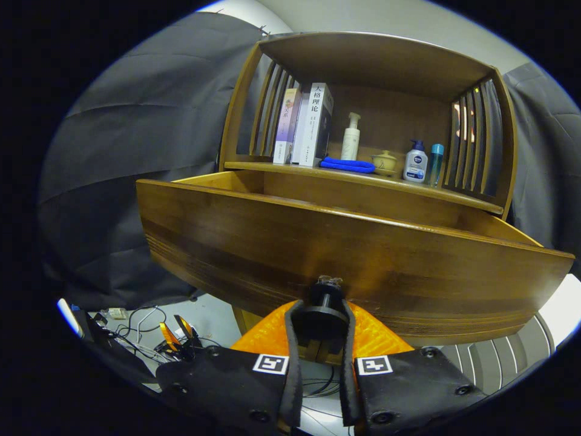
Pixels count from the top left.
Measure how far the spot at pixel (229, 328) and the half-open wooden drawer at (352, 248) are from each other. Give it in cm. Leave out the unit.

92.1

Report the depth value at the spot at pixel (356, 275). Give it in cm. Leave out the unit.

12.6

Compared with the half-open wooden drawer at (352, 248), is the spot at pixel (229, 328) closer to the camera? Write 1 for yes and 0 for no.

0

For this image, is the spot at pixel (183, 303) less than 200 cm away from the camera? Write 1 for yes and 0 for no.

1

